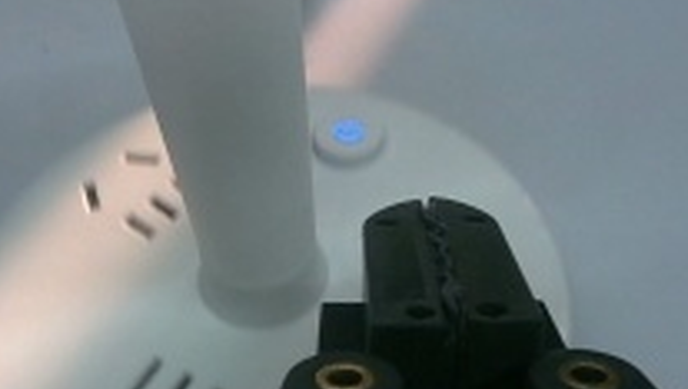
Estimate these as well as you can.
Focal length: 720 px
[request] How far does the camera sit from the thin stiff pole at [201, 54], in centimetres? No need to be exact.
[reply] approximately 9 cm
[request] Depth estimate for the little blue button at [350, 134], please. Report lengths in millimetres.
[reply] approximately 160 mm
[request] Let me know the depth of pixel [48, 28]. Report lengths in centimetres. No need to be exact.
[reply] approximately 24 cm
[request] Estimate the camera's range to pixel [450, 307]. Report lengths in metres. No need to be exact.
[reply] approximately 0.08 m
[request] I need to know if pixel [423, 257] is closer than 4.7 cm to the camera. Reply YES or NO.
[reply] NO
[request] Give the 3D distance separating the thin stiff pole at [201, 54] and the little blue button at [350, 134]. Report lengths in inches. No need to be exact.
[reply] approximately 3 in
